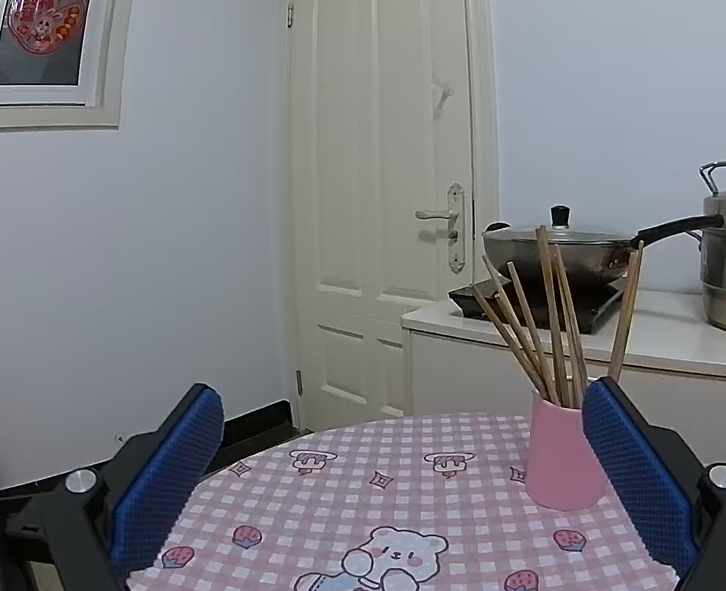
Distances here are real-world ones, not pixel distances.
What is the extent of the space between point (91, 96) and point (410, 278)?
128.7 centimetres

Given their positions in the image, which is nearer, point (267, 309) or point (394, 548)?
point (394, 548)

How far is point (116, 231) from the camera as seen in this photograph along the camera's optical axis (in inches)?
54.19

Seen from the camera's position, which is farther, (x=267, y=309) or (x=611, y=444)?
(x=267, y=309)

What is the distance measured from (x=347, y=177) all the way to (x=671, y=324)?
1.154 metres

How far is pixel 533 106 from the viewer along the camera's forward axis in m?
1.046

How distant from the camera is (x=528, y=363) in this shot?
347mm

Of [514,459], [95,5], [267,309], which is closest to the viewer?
[514,459]

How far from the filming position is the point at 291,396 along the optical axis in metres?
1.957

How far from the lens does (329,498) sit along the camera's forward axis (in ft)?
1.345

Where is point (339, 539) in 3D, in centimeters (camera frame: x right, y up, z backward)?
(-2.4, -20.9, -34.9)

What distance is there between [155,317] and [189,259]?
0.246 metres

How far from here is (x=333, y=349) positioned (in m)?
1.733

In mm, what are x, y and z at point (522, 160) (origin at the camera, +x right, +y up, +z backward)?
(414, 350, -1100)

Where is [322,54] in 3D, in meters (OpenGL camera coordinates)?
(-0.166, 0.890, -1.526)

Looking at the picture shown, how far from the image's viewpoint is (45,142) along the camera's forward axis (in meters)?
1.146

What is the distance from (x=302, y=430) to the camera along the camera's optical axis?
1.939m

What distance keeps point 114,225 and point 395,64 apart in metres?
1.076

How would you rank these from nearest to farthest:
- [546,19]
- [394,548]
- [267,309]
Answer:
[394,548] → [546,19] → [267,309]

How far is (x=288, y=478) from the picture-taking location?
44.5 centimetres

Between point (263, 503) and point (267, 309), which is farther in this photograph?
point (267, 309)

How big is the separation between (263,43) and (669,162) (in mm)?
1576

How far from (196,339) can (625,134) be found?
1.558 meters
